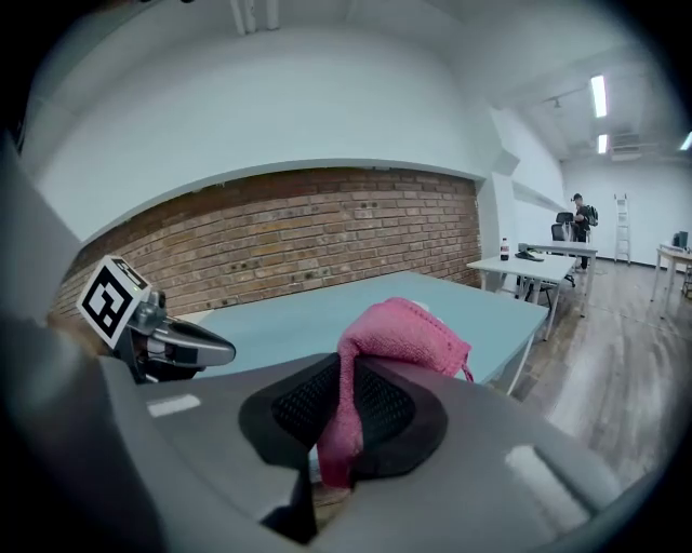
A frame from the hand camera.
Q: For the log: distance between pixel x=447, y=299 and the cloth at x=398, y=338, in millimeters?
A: about 514 mm
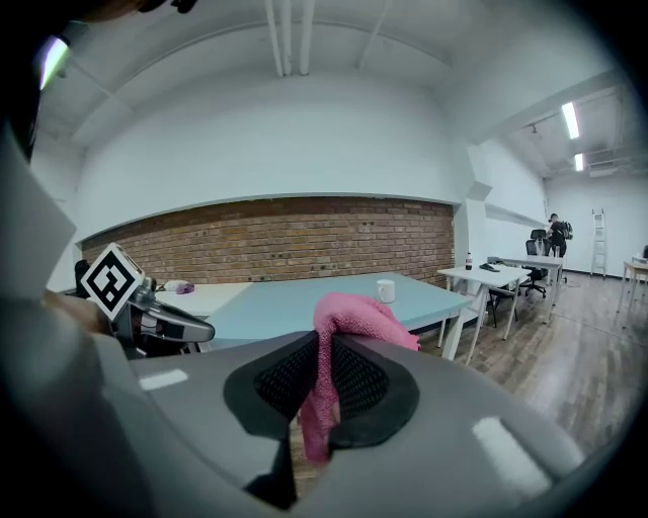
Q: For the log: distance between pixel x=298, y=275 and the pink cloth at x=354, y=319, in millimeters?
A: about 1154 mm
